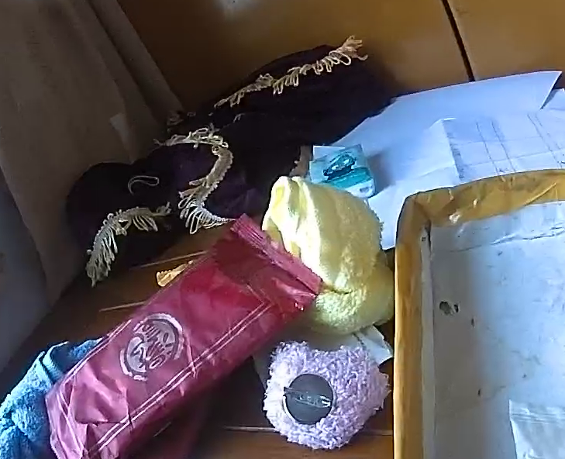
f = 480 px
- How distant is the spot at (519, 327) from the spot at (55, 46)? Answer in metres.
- 0.545 m
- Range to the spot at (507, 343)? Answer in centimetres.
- It's roughly 21.4 cm from the lens.
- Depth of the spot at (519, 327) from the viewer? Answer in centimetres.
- Estimated at 22.0 cm.
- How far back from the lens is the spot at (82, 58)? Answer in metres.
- It's 0.537 m away.
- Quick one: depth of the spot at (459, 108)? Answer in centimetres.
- I'd say 49.3 cm.
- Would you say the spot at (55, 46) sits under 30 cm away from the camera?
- no
